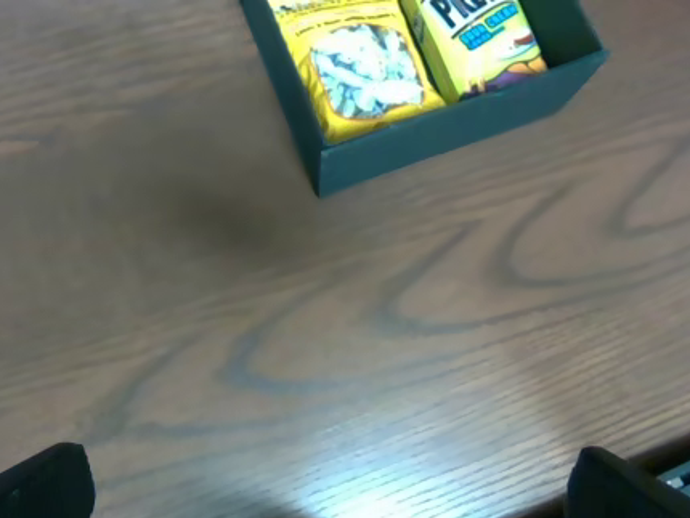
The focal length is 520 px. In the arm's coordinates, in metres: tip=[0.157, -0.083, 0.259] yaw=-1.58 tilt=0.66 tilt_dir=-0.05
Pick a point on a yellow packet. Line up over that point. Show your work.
Yellow packet: pixel (347, 34)
Spot straight below the gripper: (308, 416)
Error right in the image: about 0.023 m
Error up in the image: about 0.269 m
Image right, in the arm's axes = (cos(yaw), sin(yaw)) = (cos(-1.58), sin(-1.58)) = (-0.009, -1.000)
Image up, in the arm's axes = (-sin(yaw), cos(yaw)) = (1.000, -0.009)
Move = error right * image right + error up * image up = 0.023 * (-0.009, -1.000) + 0.269 * (1.000, -0.009) = (0.269, -0.025) m
Target = tip + move = (0.157, -0.083) + (0.269, -0.025) = (0.426, -0.108) m
Length of the move = sqrt(0.269^2 + (-0.025)^2) = 0.270 m
Lined up before moving (within 0.02 m)? 0.270 >= 0.02, so no
